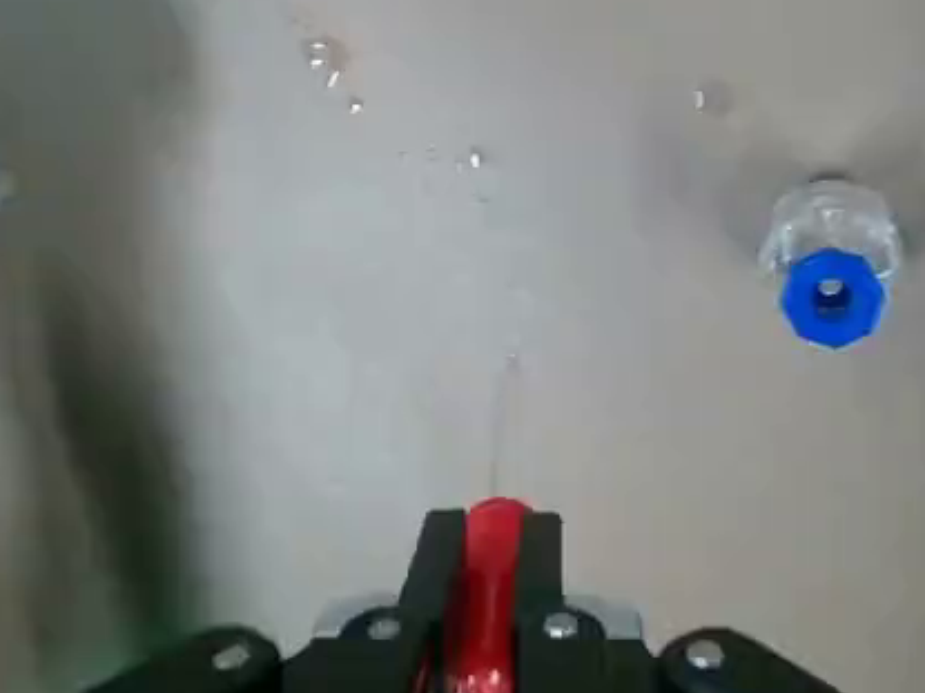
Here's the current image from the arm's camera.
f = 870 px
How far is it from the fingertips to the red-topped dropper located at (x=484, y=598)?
20 millimetres.
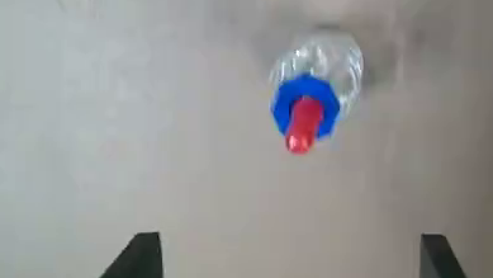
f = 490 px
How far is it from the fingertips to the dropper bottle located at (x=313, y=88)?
109 millimetres.
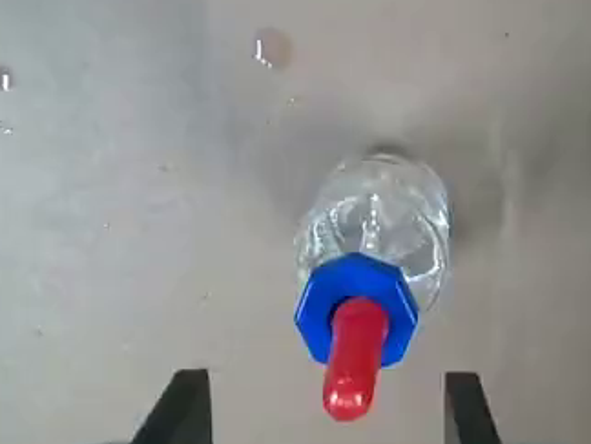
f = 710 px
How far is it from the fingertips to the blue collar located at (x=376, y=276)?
52 millimetres.
